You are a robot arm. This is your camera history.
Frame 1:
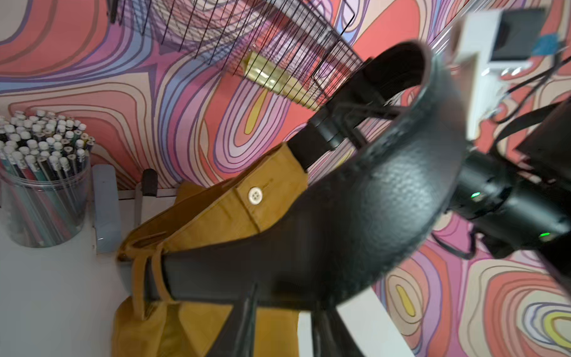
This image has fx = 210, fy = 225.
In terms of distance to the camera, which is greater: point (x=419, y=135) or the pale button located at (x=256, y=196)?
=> The pale button located at (x=256, y=196)
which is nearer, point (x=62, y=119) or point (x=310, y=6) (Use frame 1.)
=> Point (x=62, y=119)
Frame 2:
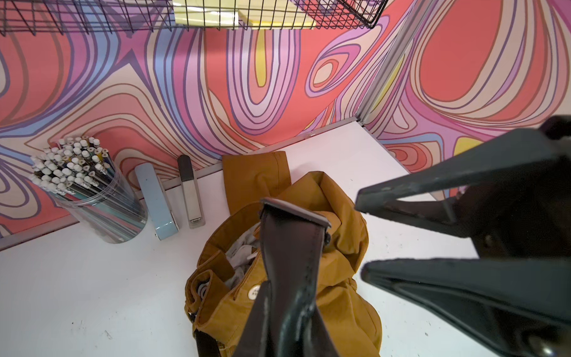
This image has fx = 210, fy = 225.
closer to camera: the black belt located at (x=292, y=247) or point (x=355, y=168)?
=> The black belt located at (x=292, y=247)
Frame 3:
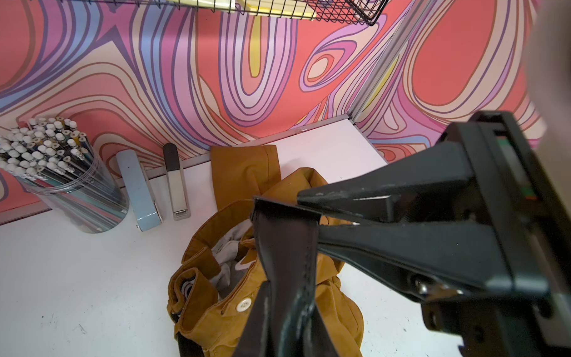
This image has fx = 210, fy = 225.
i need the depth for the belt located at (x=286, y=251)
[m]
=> 0.09 m
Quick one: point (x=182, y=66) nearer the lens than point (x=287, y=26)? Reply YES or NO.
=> YES
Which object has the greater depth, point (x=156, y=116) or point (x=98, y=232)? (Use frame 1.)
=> Point (x=156, y=116)
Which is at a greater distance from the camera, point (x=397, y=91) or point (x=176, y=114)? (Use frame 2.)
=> Point (x=397, y=91)
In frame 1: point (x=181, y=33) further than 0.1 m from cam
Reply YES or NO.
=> YES
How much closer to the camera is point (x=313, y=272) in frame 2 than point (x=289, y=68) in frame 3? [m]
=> 0.43 m
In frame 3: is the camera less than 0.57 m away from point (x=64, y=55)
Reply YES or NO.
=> YES
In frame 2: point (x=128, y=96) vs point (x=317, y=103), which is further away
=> Point (x=317, y=103)
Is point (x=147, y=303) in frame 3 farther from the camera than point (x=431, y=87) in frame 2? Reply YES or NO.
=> NO
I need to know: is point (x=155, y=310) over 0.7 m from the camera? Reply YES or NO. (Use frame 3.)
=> NO
